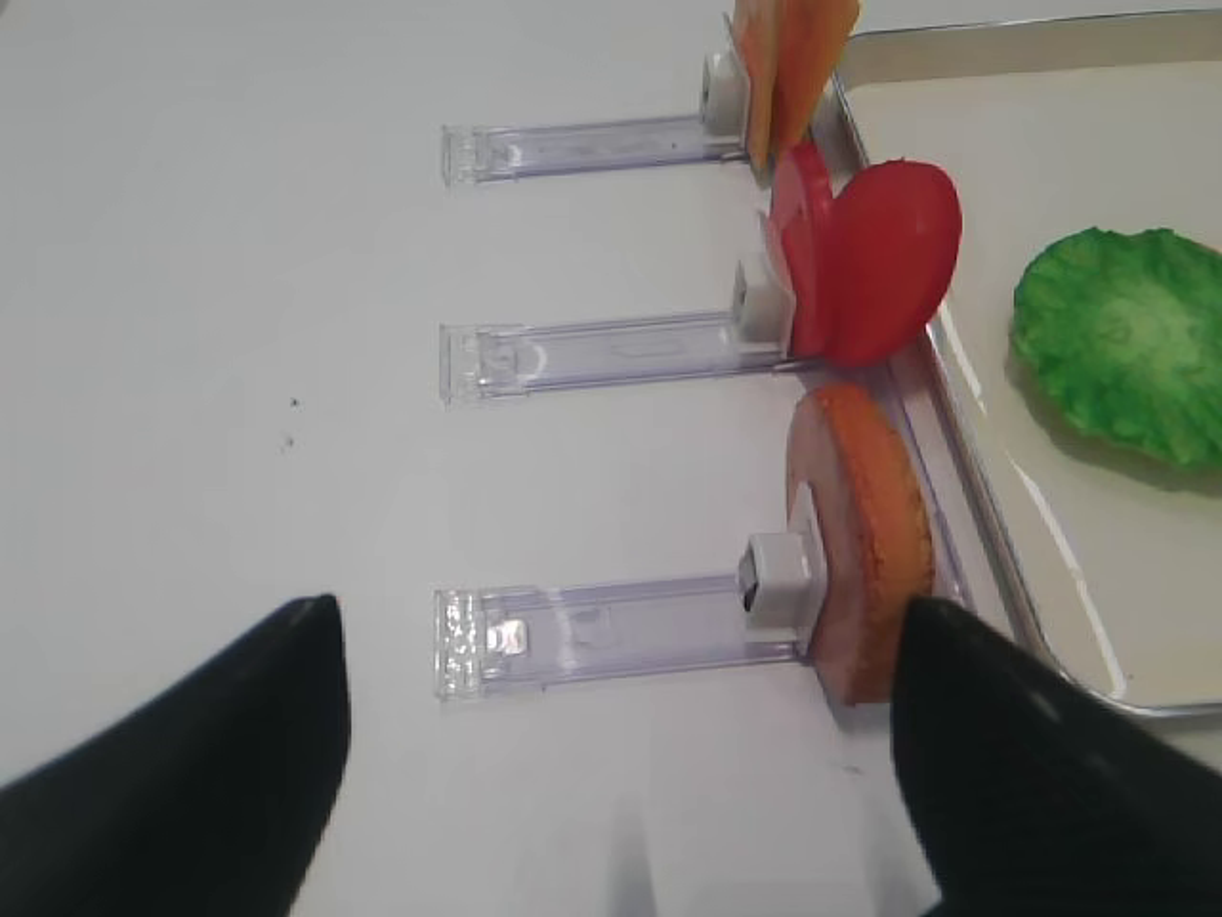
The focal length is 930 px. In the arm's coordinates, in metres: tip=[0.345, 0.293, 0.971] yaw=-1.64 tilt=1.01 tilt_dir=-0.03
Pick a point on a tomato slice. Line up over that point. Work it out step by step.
Tomato slice: pixel (898, 218)
Spot straight below the gripper: (658, 899)
Offset right in the image ≈ 0.093 m
Offset up in the image ≈ 0.198 m
Image right, in the arm's axes = (cos(yaw), sin(yaw)) = (cos(-1.64), sin(-1.64)) = (-0.069, -0.998)
Image up, in the arm's axes = (-sin(yaw), cos(yaw)) = (0.998, -0.069)
Move = offset right · image right + offset up · image up = 0.093 · (-0.069, -0.998) + 0.198 · (0.998, -0.069) = (0.191, -0.106) m
Goal = tip + move = (0.345, 0.293) + (0.191, -0.106) = (0.536, 0.187) m
Distance to move = √(0.191² + (-0.106)²) = 0.218 m
Lined up before the move (within 0.02 m)? 0.218 ≥ 0.02, so no
